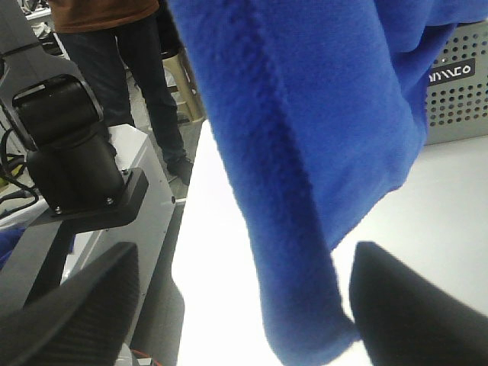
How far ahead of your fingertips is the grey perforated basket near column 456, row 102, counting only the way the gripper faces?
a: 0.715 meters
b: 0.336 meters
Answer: b: 0.336 meters
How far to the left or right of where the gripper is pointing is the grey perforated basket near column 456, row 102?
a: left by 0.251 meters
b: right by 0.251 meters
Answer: b: right by 0.251 meters
